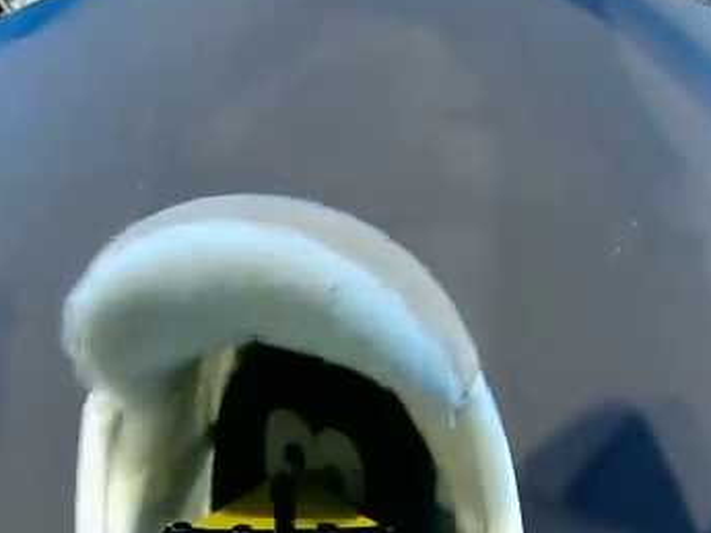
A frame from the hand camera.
1. What distance is there between the dark insole seen at <316, 451> and the spot at <588, 77> (cm)?
around 24.9 cm
2. How far is it from the shoe seen at <252, 274> over to the spot at <615, 480> (cm)?
around 17.3 cm
3. Guess how far the spot at <635, 239> is from the lens. (Unit: cm)
around 17.8 cm
4. How far do you reckon the spot at <635, 239> is from the spot at <382, 85> (cm)?
around 14.3 cm
